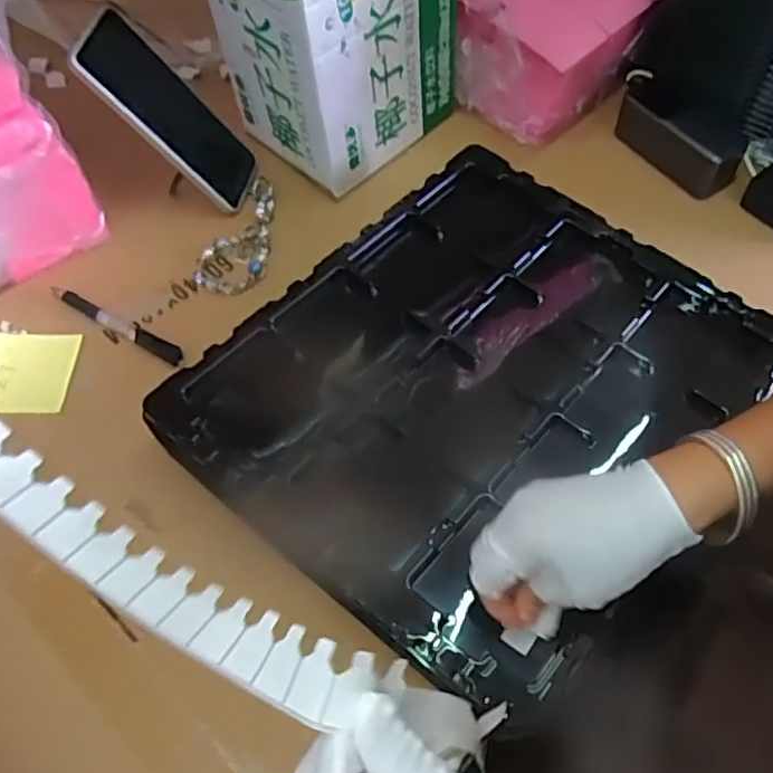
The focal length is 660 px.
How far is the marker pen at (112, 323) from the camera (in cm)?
54.2
